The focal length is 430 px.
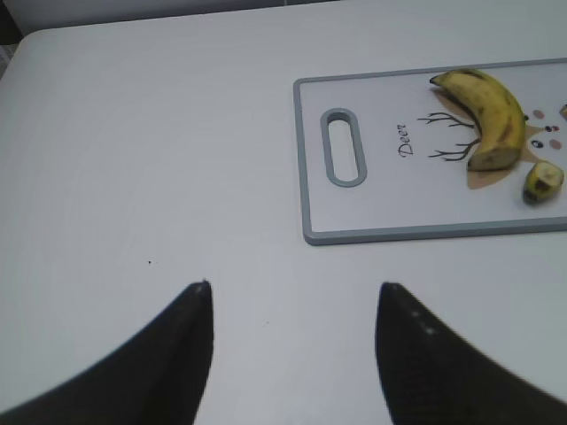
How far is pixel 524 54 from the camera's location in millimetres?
528

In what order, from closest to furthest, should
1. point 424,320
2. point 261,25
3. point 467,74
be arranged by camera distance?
point 424,320, point 467,74, point 261,25

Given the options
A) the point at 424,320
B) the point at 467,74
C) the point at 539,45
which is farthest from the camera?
the point at 539,45

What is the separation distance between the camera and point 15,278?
40.0cm

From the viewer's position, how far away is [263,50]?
577mm

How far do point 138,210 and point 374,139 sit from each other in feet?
0.835

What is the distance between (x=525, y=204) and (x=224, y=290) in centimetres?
28.4

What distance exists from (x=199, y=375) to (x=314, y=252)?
0.951 feet

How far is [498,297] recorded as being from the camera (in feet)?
1.160

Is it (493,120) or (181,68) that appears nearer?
(493,120)

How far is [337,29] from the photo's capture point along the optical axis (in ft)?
1.939

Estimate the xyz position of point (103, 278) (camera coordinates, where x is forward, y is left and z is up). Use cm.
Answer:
(39.2, 16.3, -7.0)

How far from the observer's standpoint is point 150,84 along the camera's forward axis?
55.4 centimetres

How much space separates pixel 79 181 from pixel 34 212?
0.052 metres

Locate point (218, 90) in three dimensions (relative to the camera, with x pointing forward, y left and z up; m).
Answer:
(0.535, 0.083, 0.134)

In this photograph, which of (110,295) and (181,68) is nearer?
(110,295)

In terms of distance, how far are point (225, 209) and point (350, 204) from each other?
122 millimetres

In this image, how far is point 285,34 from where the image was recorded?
1.948ft

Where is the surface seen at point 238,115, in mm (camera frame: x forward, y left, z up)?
(506, 54, 98)

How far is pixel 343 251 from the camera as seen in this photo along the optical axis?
0.389 metres

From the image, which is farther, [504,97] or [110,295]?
[504,97]

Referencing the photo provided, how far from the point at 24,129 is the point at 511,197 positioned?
538 millimetres

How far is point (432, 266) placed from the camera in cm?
37.4
